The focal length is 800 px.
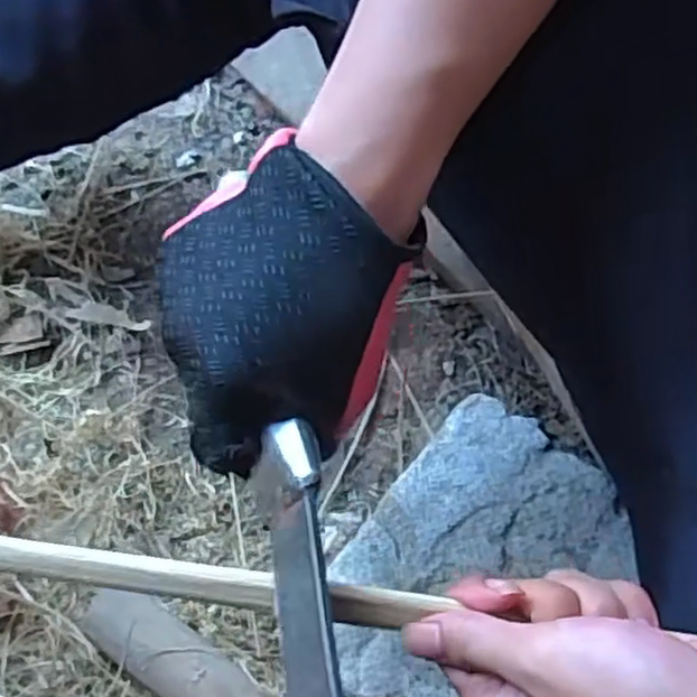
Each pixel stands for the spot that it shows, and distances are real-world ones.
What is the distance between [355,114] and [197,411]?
0.13 meters

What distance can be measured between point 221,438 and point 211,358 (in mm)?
34

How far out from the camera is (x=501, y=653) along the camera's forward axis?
0.26 metres

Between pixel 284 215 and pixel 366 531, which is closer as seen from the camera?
pixel 284 215

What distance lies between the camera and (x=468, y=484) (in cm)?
47.4

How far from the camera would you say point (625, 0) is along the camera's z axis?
39.5 centimetres

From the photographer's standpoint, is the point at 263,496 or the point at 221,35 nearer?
the point at 263,496

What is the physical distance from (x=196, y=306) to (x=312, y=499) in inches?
3.40

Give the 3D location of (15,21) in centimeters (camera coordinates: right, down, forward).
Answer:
(-18.7, -17.7, 47.4)

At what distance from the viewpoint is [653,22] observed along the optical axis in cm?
39.6

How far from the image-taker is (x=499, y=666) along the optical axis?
0.26 metres

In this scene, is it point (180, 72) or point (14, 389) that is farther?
point (14, 389)

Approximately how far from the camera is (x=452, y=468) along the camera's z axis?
18.80 inches

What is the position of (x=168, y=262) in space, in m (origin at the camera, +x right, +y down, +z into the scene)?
(-0.073, -0.033, 0.331)

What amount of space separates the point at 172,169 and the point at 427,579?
15.32 inches

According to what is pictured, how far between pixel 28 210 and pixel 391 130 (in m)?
0.42

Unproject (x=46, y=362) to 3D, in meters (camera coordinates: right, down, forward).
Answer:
(-0.221, 0.013, 0.581)

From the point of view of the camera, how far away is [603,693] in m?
0.24

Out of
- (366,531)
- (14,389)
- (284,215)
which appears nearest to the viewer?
(284,215)

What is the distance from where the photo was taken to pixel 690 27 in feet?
1.29

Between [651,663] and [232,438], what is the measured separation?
16.8 centimetres

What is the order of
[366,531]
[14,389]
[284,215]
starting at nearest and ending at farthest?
1. [284,215]
2. [366,531]
3. [14,389]

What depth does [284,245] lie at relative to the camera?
1.015ft
